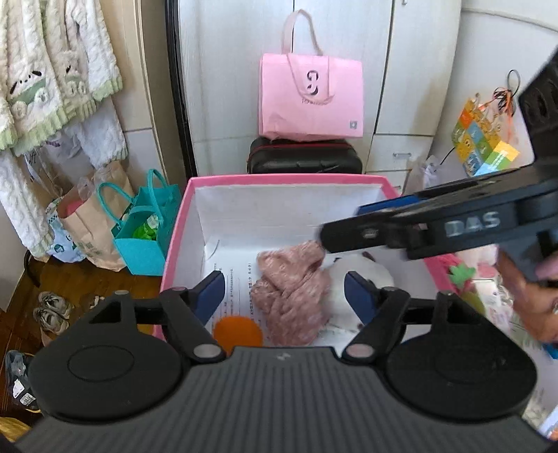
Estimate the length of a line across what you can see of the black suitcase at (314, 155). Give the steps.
Real size ≈ 34.4 cm
Edge pixels: (249, 155), (357, 155)
Apparent size = 357 - 249 = 108 px
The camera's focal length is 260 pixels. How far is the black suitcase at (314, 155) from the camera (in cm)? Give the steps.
Depth = focal length * real size / apparent size = 260 * 34.4 / 108 = 82.8 cm
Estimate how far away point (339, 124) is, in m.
0.747
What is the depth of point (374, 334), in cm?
6.7
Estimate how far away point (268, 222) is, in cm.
28.7
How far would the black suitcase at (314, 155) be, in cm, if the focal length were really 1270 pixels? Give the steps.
Depth = focal length * real size / apparent size = 1270 * 34.4 / 108 = 404.5 cm
